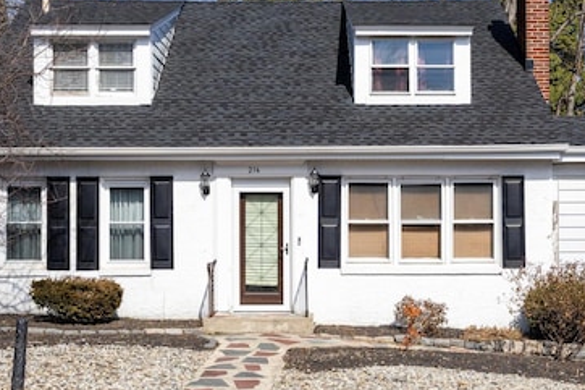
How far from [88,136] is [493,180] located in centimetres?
689

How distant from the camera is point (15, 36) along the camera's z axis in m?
16.3

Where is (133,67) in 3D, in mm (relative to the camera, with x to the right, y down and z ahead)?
(-2905, -2340, 16288)

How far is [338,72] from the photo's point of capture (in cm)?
1717

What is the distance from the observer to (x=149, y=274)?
14860mm

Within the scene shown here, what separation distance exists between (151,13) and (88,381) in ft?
29.5

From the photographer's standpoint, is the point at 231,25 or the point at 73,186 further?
the point at 231,25

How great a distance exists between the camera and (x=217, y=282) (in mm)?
14908

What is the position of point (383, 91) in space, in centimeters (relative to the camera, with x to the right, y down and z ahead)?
(170, -192, 1618)

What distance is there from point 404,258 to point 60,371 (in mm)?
6478

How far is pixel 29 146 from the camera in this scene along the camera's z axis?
14433mm

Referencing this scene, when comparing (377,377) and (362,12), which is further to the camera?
(362,12)

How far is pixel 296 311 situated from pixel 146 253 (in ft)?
8.91

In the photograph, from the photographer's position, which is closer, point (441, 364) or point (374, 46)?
point (441, 364)

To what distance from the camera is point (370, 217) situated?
1484 cm

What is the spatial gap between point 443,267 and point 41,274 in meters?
6.74

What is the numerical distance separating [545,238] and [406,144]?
288 cm

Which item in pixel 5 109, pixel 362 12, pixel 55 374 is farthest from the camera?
pixel 362 12

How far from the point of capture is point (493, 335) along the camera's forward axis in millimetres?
13854

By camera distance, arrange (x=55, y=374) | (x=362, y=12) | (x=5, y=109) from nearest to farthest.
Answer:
(x=55, y=374) → (x=5, y=109) → (x=362, y=12)

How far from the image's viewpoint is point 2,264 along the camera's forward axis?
49.5 ft

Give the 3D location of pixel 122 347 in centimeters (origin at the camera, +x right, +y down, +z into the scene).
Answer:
(-230, 206, 1206)

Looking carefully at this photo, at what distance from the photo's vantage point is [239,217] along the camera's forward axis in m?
15.0
